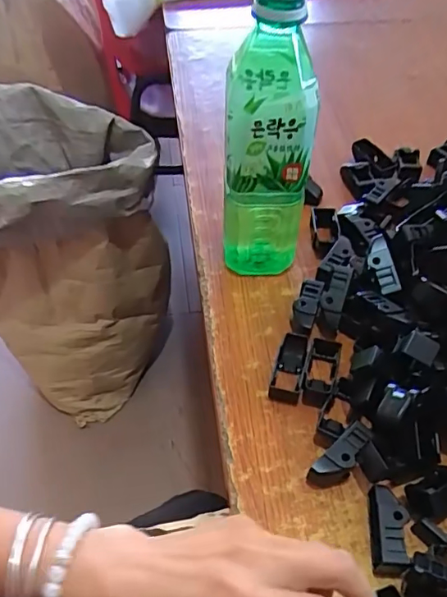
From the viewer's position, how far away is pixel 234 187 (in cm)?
38.7

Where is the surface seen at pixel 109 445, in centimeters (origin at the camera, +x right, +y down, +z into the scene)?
(-23.2, 30.1, 99.3)

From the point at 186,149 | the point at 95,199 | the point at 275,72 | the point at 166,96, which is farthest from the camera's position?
the point at 166,96

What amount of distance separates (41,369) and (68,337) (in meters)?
0.10

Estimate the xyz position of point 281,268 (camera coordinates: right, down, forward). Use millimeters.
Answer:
(50, -22, 447)

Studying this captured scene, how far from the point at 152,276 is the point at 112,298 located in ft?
0.27

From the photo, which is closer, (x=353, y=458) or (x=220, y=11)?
(x=353, y=458)

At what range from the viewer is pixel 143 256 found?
0.89 metres

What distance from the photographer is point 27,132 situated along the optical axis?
2.946 feet

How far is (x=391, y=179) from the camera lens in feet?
1.67

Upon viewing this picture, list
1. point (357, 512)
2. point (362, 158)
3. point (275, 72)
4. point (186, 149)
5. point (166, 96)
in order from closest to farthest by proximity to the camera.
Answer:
1. point (357, 512)
2. point (275, 72)
3. point (362, 158)
4. point (186, 149)
5. point (166, 96)

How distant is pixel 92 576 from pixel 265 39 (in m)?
0.33

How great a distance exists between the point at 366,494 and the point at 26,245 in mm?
675

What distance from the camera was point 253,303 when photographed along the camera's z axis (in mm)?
422

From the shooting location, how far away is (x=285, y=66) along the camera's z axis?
1.243ft

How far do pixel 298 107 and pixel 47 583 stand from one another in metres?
0.31

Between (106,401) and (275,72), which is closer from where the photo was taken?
(275,72)

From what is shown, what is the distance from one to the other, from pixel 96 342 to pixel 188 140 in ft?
1.53

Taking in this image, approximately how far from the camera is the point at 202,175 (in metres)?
0.53

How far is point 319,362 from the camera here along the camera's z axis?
1.255 feet

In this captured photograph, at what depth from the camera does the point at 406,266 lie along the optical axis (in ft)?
1.34

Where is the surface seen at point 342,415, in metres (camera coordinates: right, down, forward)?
(0.086, 0.086, 0.354)

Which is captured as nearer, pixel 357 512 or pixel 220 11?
pixel 357 512
